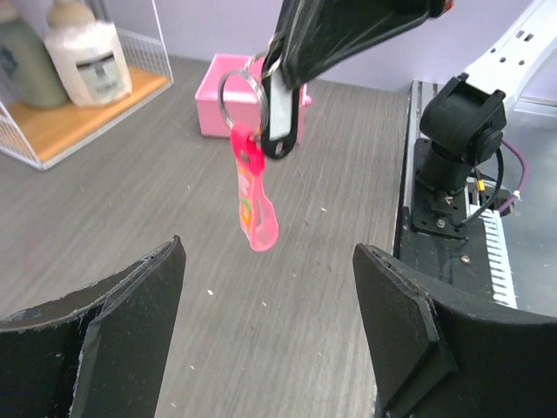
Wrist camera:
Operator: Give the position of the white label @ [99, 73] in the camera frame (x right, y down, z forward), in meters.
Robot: (-0.296, -0.226, 0.558)
